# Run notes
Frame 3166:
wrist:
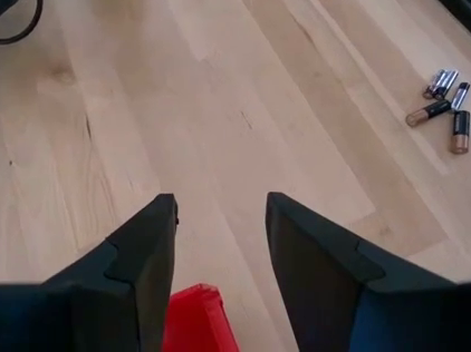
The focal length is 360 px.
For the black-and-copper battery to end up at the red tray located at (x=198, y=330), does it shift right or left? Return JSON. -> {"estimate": "left"}
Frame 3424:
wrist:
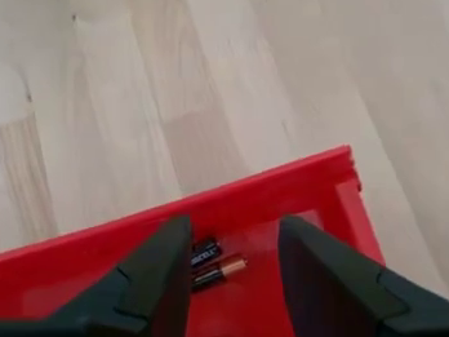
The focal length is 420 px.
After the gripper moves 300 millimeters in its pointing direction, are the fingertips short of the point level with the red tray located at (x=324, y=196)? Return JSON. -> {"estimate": false}
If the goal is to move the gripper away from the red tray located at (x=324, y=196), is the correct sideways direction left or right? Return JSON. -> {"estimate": "left"}
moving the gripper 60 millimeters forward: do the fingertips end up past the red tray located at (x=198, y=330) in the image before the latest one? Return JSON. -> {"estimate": false}
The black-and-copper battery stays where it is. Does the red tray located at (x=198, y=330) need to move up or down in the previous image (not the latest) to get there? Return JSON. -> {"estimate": "up"}
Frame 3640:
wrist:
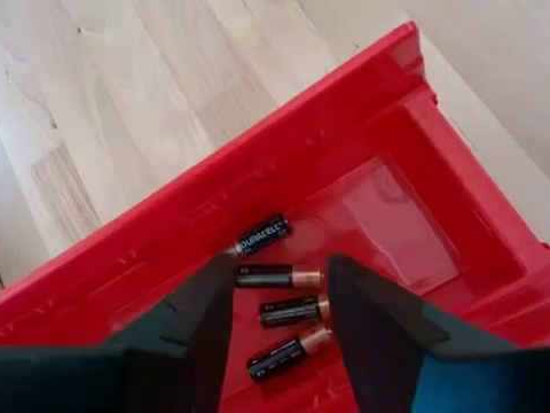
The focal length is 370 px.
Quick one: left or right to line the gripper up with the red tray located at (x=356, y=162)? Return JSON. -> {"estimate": "right"}
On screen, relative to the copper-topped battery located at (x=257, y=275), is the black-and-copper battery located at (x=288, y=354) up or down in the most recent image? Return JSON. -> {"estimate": "down"}
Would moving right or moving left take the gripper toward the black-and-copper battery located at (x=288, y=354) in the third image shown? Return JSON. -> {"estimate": "right"}
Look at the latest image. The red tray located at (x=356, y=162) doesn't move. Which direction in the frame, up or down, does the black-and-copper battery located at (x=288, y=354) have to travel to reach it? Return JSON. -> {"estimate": "up"}
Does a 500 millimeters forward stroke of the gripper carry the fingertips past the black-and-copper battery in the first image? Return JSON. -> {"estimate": true}
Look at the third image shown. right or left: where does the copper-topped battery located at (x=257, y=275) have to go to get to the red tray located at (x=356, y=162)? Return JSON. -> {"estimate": "right"}
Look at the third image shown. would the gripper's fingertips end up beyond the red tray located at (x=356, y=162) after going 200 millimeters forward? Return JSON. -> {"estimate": true}
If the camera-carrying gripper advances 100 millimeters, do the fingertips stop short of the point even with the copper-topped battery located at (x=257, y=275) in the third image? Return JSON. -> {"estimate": false}
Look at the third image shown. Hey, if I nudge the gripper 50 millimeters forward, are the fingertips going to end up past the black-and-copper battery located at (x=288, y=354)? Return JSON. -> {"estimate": false}
